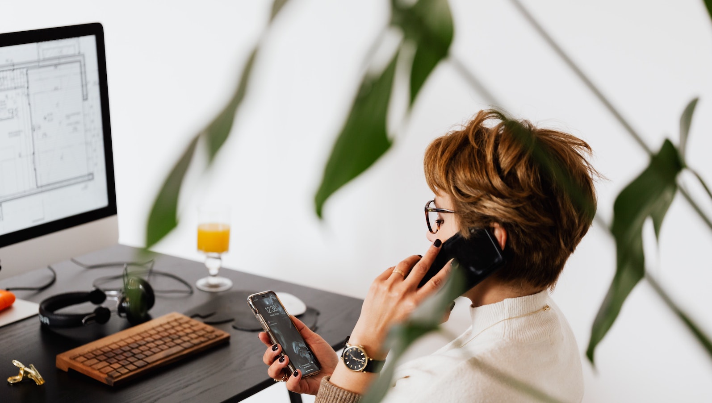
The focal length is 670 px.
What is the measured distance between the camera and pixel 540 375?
3.08 ft

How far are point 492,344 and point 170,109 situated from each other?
5.93ft

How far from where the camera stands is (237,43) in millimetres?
2260

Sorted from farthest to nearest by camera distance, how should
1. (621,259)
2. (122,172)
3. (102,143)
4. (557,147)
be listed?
(122,172) → (102,143) → (557,147) → (621,259)

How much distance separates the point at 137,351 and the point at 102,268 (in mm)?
535

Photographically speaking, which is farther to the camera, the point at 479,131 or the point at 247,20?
the point at 247,20

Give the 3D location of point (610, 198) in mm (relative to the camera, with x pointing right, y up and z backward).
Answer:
(653, 8, -1720)

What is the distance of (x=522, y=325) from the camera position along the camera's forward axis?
3.13 feet

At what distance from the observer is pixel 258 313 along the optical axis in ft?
4.00

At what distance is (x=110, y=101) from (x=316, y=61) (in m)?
0.92

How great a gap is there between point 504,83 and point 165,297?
3.41 feet

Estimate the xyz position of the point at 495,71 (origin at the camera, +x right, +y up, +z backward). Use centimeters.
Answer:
(38, 35, -183)

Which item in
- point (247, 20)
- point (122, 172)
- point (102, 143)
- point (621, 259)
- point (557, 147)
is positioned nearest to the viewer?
point (621, 259)

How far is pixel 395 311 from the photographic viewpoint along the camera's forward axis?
97 centimetres

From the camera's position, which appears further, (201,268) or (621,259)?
(201,268)

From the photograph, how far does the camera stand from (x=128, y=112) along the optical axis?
252 cm

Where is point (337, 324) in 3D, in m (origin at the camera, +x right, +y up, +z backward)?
(-0.04, -0.26, -1.41)

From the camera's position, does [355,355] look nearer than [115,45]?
Yes

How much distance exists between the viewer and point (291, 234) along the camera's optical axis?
2.28 meters

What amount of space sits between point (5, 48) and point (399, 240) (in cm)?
122

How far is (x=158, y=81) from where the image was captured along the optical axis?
241cm

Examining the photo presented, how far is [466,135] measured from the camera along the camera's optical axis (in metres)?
0.97

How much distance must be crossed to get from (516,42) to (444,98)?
253 mm
